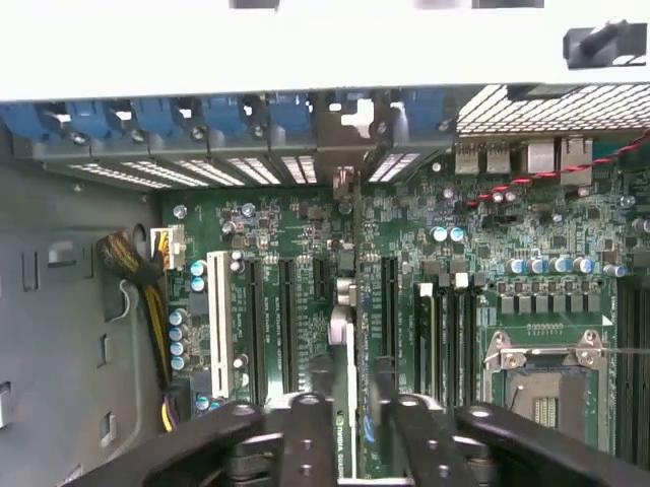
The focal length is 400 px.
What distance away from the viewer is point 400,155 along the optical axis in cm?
15.1

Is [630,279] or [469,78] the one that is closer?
[469,78]

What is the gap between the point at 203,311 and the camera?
0.24 m

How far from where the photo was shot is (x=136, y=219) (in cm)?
22.2

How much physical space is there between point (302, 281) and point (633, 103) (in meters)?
0.18

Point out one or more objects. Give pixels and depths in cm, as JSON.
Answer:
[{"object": "motherboard", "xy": [478, 219], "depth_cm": 24.1}]

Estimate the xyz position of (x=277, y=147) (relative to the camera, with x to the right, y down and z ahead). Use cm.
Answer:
(-1.5, -3.4, 13.4)

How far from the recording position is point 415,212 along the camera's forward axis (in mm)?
241

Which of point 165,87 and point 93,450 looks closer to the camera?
point 165,87

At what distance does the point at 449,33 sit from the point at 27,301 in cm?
16.0

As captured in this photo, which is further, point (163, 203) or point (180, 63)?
point (163, 203)

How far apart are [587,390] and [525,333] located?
0.05m

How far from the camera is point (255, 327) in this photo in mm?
243

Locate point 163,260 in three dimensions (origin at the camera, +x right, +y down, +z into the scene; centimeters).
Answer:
(-8.3, 0.6, 20.4)

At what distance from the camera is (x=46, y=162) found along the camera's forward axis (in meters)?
0.14

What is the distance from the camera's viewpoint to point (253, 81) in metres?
0.09

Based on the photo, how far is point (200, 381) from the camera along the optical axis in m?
0.24

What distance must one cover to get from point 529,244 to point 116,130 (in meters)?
0.23
